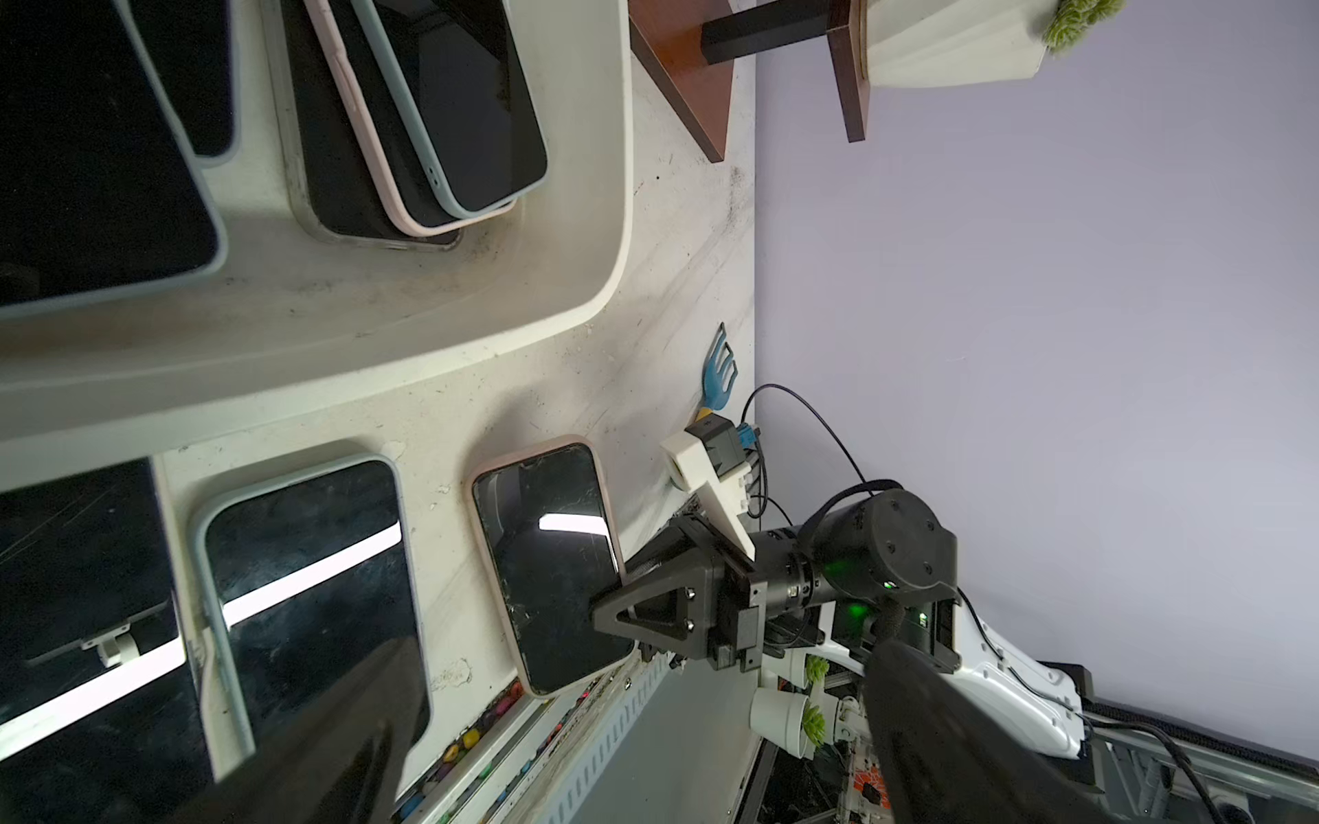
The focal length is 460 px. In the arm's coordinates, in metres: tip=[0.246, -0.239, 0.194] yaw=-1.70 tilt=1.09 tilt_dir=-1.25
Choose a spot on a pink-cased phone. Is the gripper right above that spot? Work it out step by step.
Pink-cased phone: pixel (549, 562)
Going straight down, the gripper lands at: (272, 529)
Error right in the image: about 0.128 m
Error up in the image: about -0.052 m
Image right, in the arm's axes = (cos(yaw), sin(yaw)) = (cos(-1.70), sin(-1.70)) = (-0.129, -0.992)
Image up, in the arm's axes = (-sin(yaw), cos(yaw)) = (0.992, -0.129)
Move = error right * image right + error up * image up = 0.128 * (-0.129, -0.992) + (-0.052) * (0.992, -0.129) = (-0.068, -0.120) m
New position = tip + move = (0.246, -0.239) + (-0.068, -0.120) = (0.178, -0.359) m
Distance to move = sqrt((-0.068)^2 + (-0.120)^2) = 0.138 m
Lined up (within 0.02 m)? 0.138 >= 0.02, so no
